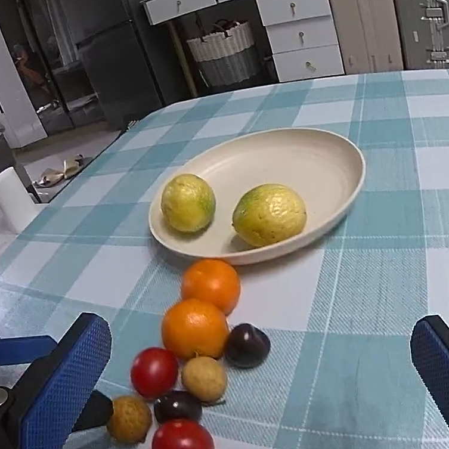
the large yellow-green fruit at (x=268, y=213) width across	6 centimetres.
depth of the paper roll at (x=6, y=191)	67 centimetres.
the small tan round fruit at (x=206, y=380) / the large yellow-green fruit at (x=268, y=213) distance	13 centimetres.
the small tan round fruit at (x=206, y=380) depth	20 centimetres.
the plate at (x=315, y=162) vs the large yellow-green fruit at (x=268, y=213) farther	The plate.
